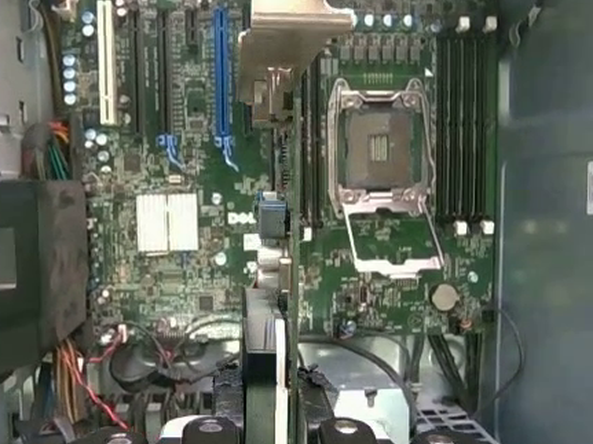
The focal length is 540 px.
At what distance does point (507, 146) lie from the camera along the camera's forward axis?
41.6cm

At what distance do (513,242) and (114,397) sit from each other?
11.86 inches

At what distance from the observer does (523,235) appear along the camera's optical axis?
395mm

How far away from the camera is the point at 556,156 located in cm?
35.6

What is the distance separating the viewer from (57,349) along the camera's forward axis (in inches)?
12.67

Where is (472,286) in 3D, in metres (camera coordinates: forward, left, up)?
(0.432, -0.135, -0.050)

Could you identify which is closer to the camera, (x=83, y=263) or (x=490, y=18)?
(x=83, y=263)

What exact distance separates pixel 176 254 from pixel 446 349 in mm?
226

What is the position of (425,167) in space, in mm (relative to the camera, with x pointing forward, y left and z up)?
(417, -96, 41)

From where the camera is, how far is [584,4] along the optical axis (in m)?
0.322

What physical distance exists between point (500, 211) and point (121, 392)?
1.026ft

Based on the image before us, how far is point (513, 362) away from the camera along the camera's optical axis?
410mm

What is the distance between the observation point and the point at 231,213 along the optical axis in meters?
0.400

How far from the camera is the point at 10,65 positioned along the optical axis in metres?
0.301

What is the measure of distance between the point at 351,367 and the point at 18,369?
0.244 m

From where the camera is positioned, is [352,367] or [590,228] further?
[352,367]

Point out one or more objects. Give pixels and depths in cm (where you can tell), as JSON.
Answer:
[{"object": "CPU socket", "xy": [380, 150], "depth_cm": 41.1}, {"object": "motherboard", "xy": [174, 226], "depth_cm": 39.0}, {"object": "gpu", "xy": [263, 337]}]
